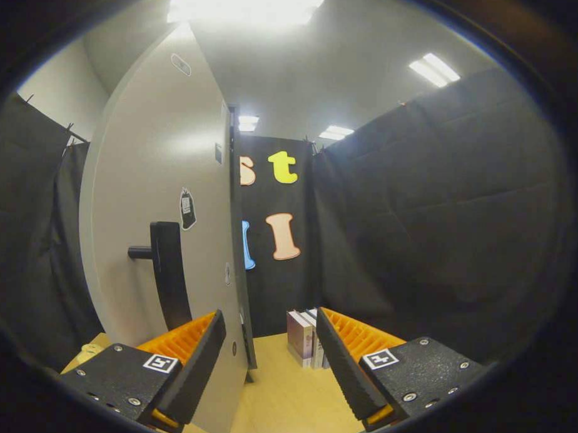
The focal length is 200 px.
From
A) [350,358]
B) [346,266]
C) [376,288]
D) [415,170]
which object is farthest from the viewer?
[346,266]

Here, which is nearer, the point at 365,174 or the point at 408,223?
the point at 408,223

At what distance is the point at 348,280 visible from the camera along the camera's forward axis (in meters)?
1.068

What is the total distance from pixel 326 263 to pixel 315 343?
70.9cm

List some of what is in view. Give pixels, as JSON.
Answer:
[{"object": "grey cabinet door", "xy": [161, 180]}, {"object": "light wooden tabletop", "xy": [278, 392]}]

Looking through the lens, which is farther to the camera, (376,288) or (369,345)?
(376,288)

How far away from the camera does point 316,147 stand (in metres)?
1.488

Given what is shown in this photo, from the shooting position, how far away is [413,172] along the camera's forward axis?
72.6 cm

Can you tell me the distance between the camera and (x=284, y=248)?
46.64 inches

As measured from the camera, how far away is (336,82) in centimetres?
171.9

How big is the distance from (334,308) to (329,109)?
2500mm

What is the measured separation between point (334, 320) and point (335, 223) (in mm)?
1108

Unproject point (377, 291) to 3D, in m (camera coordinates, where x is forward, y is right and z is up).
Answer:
(0.879, 0.443, -0.413)

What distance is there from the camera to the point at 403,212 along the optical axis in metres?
0.785

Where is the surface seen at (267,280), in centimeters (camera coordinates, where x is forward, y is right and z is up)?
(109.9, -11.8, -41.6)

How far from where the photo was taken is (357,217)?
1.047 meters

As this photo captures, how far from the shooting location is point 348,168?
3.650 feet

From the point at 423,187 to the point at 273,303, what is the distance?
3.354 ft
